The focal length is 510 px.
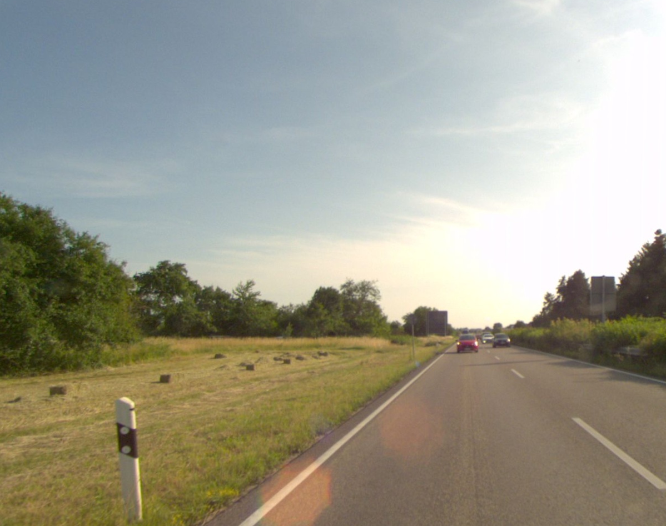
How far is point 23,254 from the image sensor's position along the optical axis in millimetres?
29179

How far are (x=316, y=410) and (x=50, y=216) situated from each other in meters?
24.8

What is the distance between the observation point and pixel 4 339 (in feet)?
89.0

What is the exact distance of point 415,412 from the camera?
401 inches

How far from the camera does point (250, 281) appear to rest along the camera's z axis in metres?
77.5

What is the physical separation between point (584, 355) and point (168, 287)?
71524 mm

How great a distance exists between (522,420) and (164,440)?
6.84m

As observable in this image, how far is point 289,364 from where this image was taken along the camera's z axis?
111ft

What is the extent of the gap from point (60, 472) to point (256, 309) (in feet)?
222

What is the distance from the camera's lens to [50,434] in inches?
487

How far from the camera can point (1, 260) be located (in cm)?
2739

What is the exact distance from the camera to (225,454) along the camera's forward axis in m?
7.94

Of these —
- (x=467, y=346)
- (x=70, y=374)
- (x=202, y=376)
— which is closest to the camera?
(x=202, y=376)

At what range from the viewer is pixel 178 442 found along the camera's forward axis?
32.4 ft

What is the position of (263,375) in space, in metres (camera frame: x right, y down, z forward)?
(-3.06, 5.56, 25.68)

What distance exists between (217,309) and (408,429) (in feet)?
238

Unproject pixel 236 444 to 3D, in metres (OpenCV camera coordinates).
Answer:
(-1.46, 2.96, 8.53)

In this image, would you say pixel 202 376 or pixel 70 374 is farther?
pixel 70 374

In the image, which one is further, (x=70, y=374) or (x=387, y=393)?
(x=70, y=374)

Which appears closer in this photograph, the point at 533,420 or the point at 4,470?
the point at 533,420

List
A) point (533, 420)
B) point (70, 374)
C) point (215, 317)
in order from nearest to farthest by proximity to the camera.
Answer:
point (533, 420)
point (70, 374)
point (215, 317)

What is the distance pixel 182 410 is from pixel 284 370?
13993 mm

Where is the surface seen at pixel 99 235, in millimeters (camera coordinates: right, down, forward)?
(-11841, -1126, 32086)
